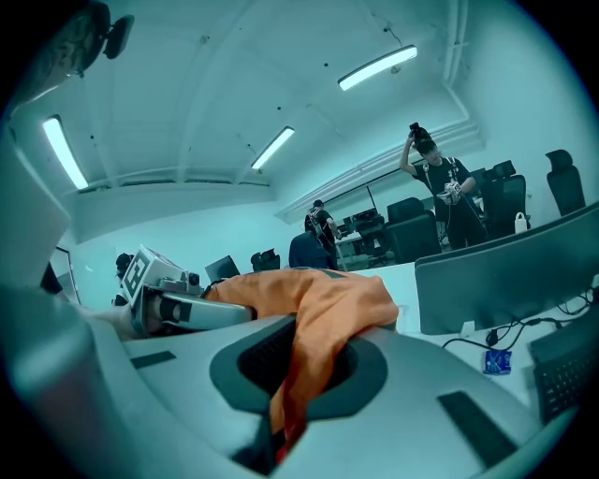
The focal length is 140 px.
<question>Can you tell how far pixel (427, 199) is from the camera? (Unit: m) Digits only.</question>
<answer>2.232</answer>
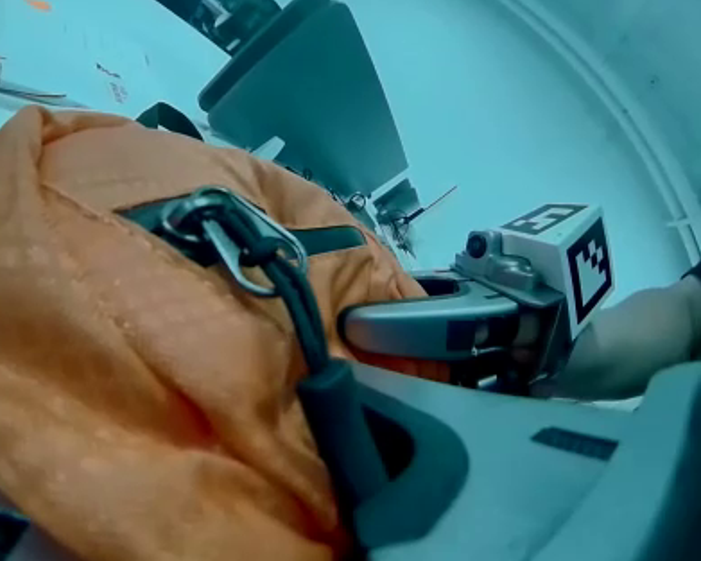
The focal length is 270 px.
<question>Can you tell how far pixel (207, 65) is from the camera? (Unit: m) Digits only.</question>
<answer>0.442</answer>
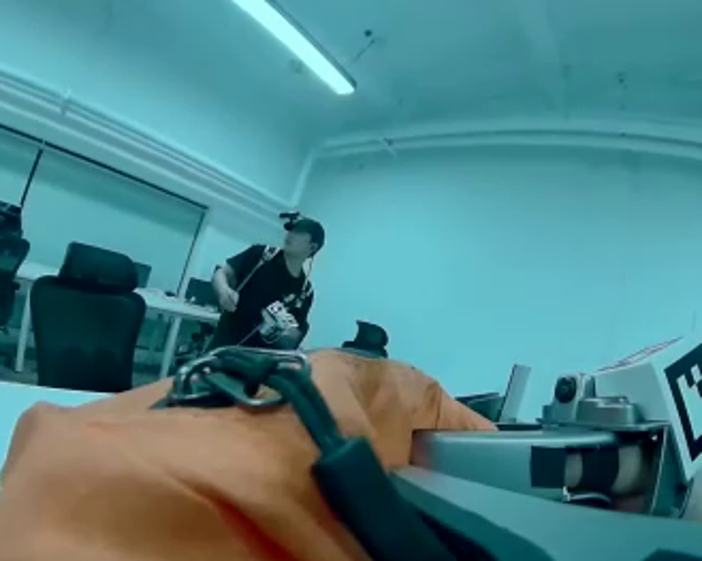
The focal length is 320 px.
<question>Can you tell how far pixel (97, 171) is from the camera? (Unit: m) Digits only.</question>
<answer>2.564</answer>
